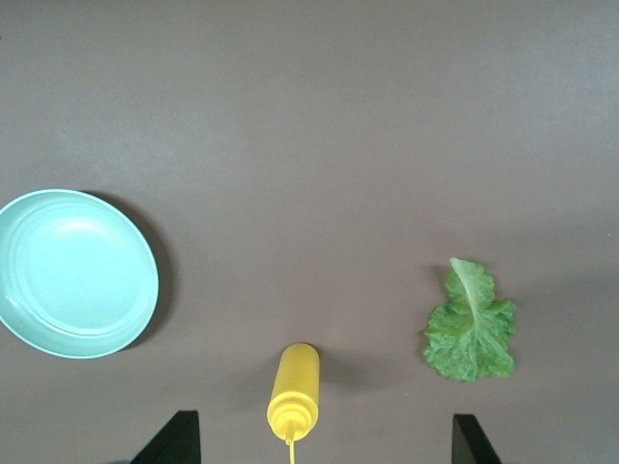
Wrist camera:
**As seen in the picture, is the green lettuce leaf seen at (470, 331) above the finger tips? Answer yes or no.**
Yes.

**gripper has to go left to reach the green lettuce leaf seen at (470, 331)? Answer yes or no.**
no

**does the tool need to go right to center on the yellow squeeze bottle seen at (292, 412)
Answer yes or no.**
no

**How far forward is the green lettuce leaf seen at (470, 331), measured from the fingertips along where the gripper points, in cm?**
33.9 cm ahead.

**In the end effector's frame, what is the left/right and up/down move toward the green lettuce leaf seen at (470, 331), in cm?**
The in-plane displacement from the gripper axis to the green lettuce leaf seen at (470, 331) amounts to 14.7 cm to the right and 5.6 cm down.

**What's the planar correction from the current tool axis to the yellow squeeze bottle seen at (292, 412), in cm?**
Move the gripper 4.7 cm to the left and 9.8 cm down.

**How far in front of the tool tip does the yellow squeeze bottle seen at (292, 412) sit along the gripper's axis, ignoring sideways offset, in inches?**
I'd say 8.5 in.

